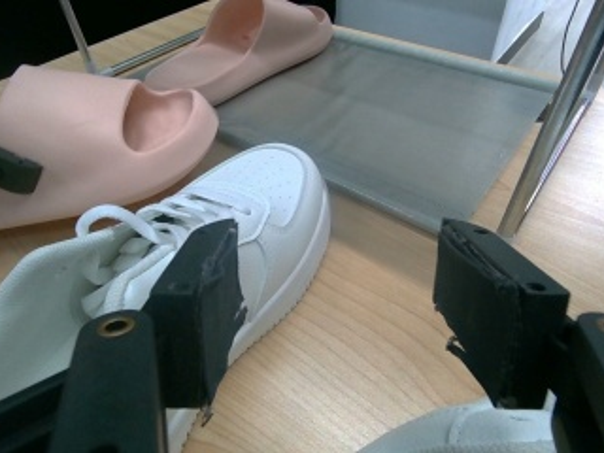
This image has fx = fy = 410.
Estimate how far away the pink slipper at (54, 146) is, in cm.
29.4
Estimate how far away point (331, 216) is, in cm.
31.2
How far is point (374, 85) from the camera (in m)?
0.445
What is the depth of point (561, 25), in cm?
208.9
